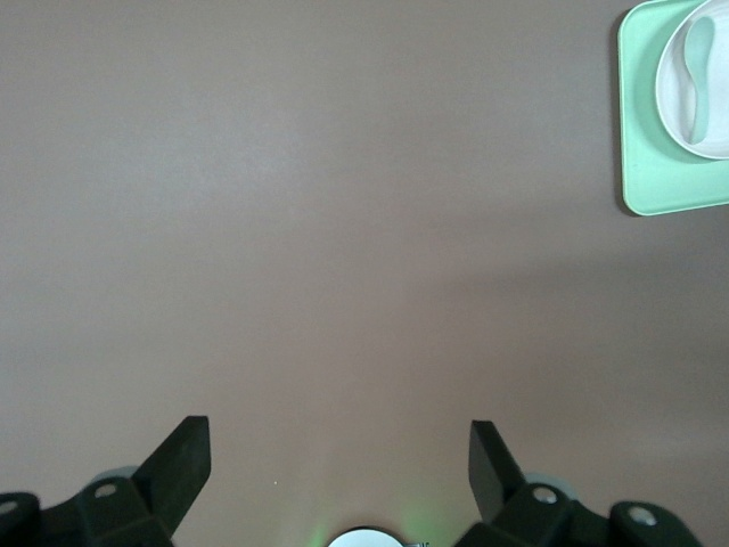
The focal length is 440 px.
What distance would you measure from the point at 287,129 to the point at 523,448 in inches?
22.84

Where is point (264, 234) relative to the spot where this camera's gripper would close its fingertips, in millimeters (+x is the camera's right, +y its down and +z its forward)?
(-134, -124, 452)

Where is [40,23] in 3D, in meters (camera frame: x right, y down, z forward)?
(-0.423, -0.329, 0.568)

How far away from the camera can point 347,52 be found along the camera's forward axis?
1.867ft

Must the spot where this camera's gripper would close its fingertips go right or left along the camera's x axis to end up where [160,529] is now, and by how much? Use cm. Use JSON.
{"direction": "left", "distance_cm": 3.2}

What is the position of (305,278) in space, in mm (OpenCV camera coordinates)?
(-88, 0, 627)

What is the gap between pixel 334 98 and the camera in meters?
0.580

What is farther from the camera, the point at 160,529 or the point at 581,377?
the point at 581,377

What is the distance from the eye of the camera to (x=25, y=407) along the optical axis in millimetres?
673

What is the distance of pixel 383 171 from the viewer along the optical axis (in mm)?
598

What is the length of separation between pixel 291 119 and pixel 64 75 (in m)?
0.305

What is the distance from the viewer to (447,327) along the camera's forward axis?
63.8 cm

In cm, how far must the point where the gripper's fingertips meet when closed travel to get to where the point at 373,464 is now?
56.5

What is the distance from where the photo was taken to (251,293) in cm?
63.3

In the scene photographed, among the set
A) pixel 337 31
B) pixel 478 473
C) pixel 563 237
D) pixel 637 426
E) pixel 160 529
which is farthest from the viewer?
pixel 637 426

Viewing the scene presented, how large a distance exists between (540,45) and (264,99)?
36.5 cm

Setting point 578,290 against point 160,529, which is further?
point 578,290

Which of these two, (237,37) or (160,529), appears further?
(237,37)

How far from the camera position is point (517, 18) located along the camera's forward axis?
558mm

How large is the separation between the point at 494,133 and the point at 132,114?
48.6cm

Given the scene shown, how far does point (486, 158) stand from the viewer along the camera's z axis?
592 millimetres

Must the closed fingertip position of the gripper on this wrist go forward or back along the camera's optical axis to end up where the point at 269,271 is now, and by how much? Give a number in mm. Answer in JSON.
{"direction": "forward", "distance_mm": 462}

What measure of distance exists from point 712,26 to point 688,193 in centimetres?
20.1

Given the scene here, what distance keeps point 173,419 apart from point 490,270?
52.5 centimetres

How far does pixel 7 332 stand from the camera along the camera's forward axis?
65.0 centimetres

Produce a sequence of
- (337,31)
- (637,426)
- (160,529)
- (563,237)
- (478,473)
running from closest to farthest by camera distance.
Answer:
1. (160,529)
2. (478,473)
3. (337,31)
4. (563,237)
5. (637,426)

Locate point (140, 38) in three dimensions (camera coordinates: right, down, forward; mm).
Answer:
(-296, -312, 569)
